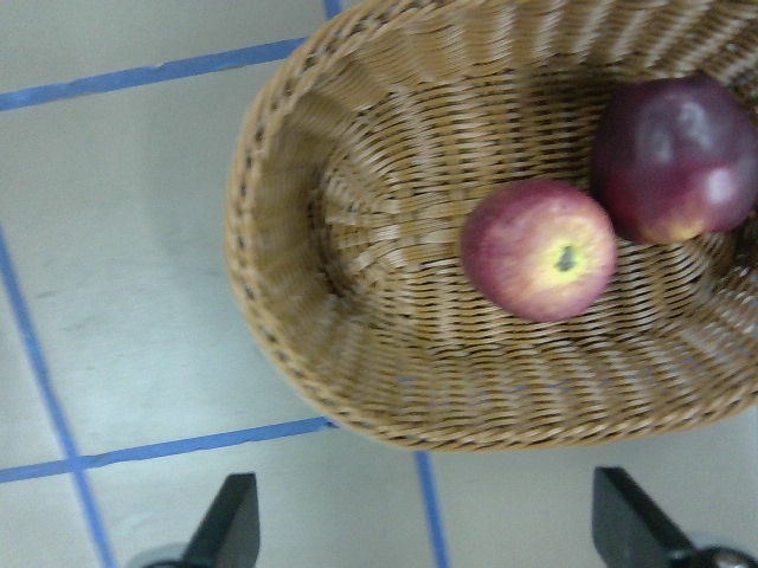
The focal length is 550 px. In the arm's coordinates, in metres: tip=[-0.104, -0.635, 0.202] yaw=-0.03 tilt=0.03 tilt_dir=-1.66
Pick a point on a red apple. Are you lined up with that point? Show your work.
Red apple: at (538, 239)
Spot straight below the gripper: (401, 334)
Gap right in the picture ~ 0.066 m
Gap up in the picture ~ 0.061 m
Picture right, in the arm's axes = (cos(yaw), sin(yaw)) = (cos(-0.03), sin(-0.03)) = (1.000, -0.030)
Picture up, in the arm's axes = (-sin(yaw), cos(yaw)) = (0.030, 1.000)
Move = gap right * picture right + gap up * picture up = 0.066 * (1.000, -0.030) + 0.061 * (0.030, 1.000) = (0.068, 0.059) m
Target = tip + move = (-0.104, -0.635) + (0.068, 0.059) = (-0.036, -0.576) m
Length of the move = sqrt(0.068**2 + 0.059**2) = 0.090 m
Lined up (within 0.02 m)? 0.090 >= 0.02, so no
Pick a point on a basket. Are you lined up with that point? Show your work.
Basket: at (417, 105)
Spot straight below the gripper: (401, 334)
Gap right in the picture ~ 0.011 m
Gap up in the picture ~ 0.136 m
Picture right, in the arm's axes = (cos(yaw), sin(yaw)) = (cos(-0.03), sin(-0.03)) = (1.000, -0.030)
Picture up, in the arm's axes = (-sin(yaw), cos(yaw)) = (0.030, 1.000)
Move = gap right * picture right + gap up * picture up = 0.011 * (1.000, -0.030) + 0.136 * (0.030, 1.000) = (0.015, 0.136) m
Target = tip + move = (-0.104, -0.635) + (0.015, 0.136) = (-0.089, -0.499) m
Length of the move = sqrt(0.015**2 + 0.136**2) = 0.137 m
Lined up (within 0.02 m)? 0.137 >= 0.02, so no
